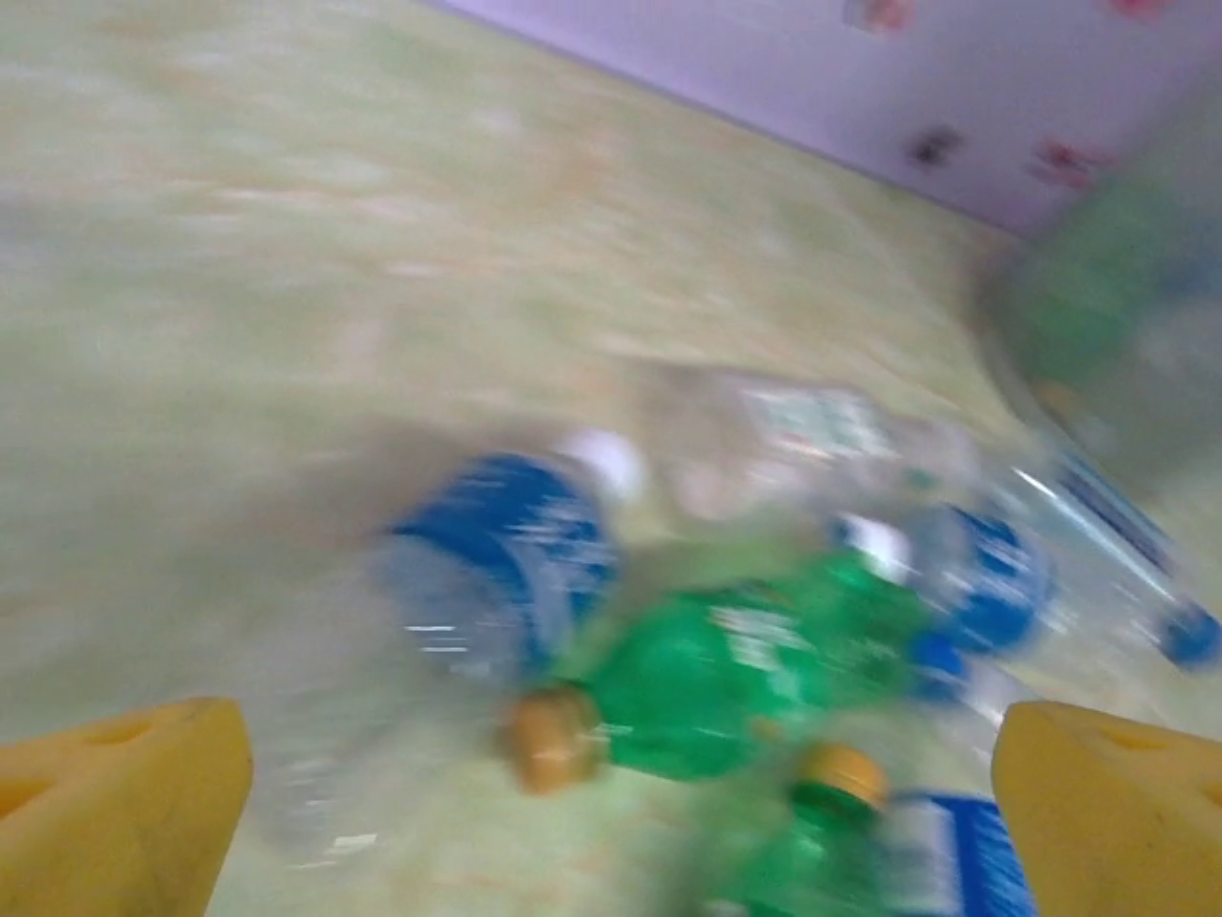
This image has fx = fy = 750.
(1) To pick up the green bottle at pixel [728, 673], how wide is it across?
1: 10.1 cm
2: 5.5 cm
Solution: 2
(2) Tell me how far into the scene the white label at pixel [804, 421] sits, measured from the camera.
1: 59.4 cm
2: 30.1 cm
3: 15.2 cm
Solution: 2
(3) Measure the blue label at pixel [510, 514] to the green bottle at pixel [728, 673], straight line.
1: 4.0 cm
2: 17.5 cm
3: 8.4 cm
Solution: 3
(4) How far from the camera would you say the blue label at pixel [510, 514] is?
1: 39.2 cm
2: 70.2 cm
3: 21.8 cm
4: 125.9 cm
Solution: 3
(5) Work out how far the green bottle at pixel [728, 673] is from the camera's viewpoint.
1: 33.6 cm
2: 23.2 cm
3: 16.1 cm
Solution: 2
